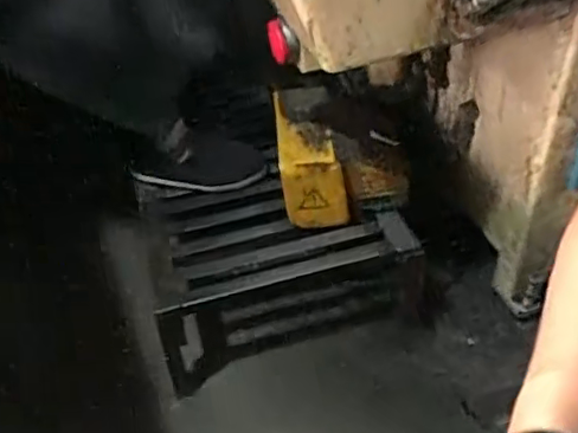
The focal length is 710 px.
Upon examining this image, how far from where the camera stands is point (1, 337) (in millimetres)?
1238

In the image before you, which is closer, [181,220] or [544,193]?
[544,193]

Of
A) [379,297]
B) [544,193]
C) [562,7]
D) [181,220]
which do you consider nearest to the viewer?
[562,7]

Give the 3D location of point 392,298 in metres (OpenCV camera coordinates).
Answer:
(0.211, 0.168, 1.447)

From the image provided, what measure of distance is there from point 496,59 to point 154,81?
23.35 inches

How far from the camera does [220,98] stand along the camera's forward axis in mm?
1353

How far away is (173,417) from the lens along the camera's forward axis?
135.1 cm

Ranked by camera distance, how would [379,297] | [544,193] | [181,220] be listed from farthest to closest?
[379,297] > [181,220] > [544,193]

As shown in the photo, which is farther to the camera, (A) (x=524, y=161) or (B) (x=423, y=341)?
(B) (x=423, y=341)

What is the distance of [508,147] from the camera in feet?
3.981

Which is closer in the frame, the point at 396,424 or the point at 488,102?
the point at 488,102

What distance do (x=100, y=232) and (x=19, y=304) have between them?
193 mm

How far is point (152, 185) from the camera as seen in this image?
135.0cm

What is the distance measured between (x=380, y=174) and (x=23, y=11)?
66.2 cm

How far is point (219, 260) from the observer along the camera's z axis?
4.048ft

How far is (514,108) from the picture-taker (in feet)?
3.778

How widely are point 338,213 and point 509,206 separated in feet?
1.026

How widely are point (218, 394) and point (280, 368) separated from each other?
132 millimetres

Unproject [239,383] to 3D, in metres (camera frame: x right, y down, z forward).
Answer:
(-0.097, 0.330, 1.388)

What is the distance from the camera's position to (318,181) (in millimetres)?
1202

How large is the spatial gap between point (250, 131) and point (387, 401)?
62.0 cm

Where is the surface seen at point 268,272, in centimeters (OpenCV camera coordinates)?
(-3.6, 9.8, 122.4)

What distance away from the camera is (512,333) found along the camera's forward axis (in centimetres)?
145.1
